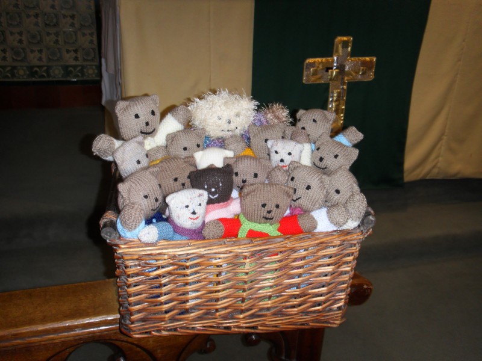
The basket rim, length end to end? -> 42.9 cm.
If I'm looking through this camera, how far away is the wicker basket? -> 105.0 cm.
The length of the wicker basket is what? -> 40.9 cm.
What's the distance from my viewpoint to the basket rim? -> 100.9 cm.
